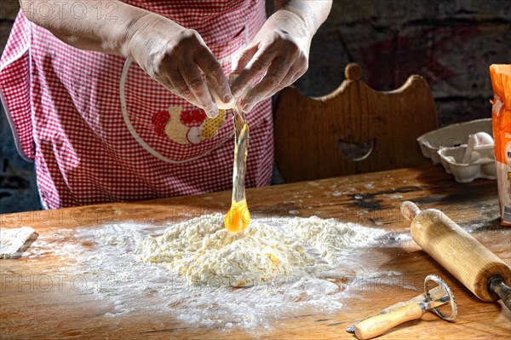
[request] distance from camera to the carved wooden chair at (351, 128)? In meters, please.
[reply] About 2.284 meters from the camera.
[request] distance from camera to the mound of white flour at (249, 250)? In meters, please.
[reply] About 1.607 meters from the camera.
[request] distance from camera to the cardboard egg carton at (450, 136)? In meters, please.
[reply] About 2.116 meters from the camera.
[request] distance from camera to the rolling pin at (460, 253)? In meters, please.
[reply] About 1.538 meters from the camera.
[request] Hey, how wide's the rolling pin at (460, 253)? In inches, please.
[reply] That'd be about 2.3 inches.
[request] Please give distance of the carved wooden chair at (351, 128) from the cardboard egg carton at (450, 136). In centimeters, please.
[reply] roughly 25.0 centimeters
